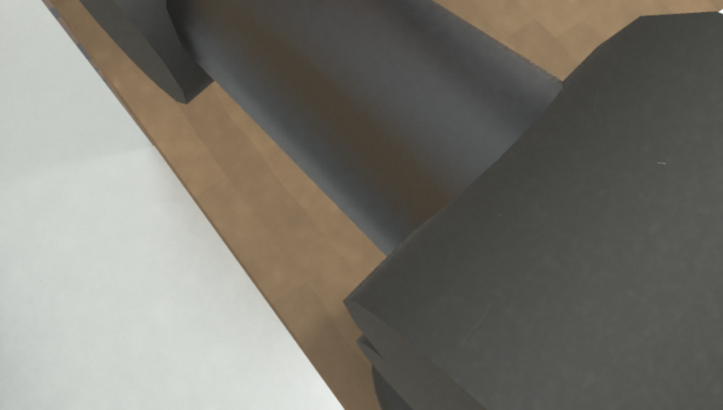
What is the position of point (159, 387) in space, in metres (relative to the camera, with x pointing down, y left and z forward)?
(0.279, 0.310, 1.029)

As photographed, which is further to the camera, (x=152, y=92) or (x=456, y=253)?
(x=152, y=92)

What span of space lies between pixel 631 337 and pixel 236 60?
6.76 inches

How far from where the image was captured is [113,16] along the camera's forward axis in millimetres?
307

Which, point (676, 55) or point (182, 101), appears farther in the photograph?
point (182, 101)

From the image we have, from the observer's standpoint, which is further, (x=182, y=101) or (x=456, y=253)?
(x=182, y=101)

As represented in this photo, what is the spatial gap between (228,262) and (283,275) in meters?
0.69

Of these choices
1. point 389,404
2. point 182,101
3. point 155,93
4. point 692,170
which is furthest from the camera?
point 155,93

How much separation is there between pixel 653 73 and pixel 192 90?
22.4 centimetres

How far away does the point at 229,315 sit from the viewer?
1062 millimetres

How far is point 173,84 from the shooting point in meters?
0.32

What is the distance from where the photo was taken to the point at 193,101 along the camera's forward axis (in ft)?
1.50

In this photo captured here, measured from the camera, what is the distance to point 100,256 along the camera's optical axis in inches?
42.90

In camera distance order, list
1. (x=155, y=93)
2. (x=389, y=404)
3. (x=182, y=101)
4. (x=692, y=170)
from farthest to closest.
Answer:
(x=155, y=93) > (x=389, y=404) > (x=182, y=101) > (x=692, y=170)

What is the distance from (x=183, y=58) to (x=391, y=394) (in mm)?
205

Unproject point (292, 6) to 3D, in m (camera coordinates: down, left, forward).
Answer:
(-0.068, 0.024, 0.229)

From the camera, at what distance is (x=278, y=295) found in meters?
0.42

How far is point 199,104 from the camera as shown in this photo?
1.501 ft

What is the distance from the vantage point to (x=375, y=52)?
0.675 ft

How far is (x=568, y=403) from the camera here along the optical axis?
0.421ft

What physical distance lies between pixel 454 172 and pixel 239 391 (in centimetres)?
92.3

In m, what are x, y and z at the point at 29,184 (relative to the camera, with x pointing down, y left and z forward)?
(-0.035, 0.557, 1.126)

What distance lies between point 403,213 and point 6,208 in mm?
1101
